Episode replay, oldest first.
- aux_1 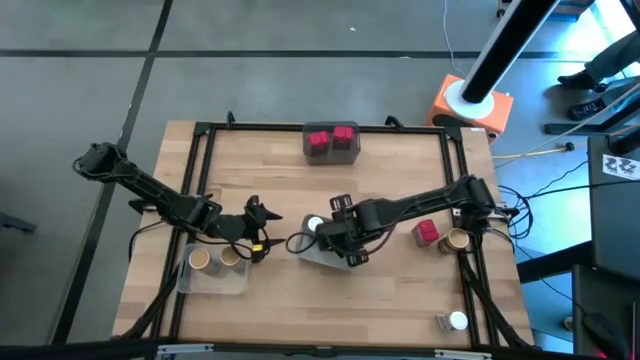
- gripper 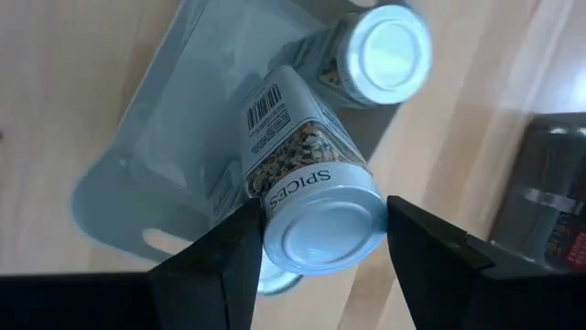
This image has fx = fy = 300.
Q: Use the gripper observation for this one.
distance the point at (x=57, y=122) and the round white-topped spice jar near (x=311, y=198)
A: The distance is about 20.7 centimetres.
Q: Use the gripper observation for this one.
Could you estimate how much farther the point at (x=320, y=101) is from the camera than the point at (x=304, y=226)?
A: The point at (x=320, y=101) is farther by 4.4 centimetres.
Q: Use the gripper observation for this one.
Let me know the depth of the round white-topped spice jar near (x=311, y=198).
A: 9.4 centimetres or so.
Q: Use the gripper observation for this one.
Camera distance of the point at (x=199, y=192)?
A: The depth is 23.8 centimetres.
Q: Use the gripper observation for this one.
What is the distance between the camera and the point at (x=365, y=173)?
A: Around 10.3 centimetres.
